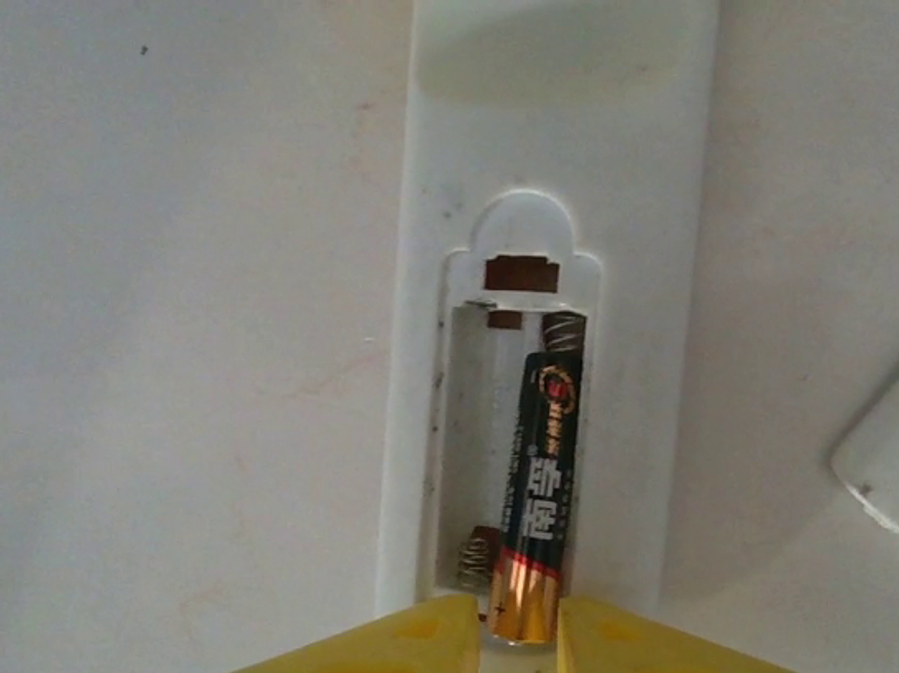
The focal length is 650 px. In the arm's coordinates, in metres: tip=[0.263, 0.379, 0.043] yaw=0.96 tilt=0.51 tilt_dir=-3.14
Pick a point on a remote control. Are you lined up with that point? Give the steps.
Remote control: pixel (545, 198)
Going straight down, the gripper lands at: (522, 623)
Error right in the image ≈ 0.002 m
Error up in the image ≈ 0.064 m
Image right, in the arm's axes = (cos(yaw), sin(yaw)) = (cos(0.96), sin(0.96)) = (0.574, 0.819)
Image up, in the arm's axes = (-sin(yaw), cos(yaw)) = (-0.819, 0.574)
Move = error right × image right + error up × image up = 0.002 × (0.574, 0.819) + 0.064 × (-0.819, 0.574) = (-0.051, 0.038) m
New position = tip + move = (0.263, 0.379) + (-0.051, 0.038) = (0.212, 0.417) m
Distance to move = √((-0.051)² + 0.038²) = 0.064 m
Lined up (within 0.02 m)? 0.064 ≥ 0.02, so no
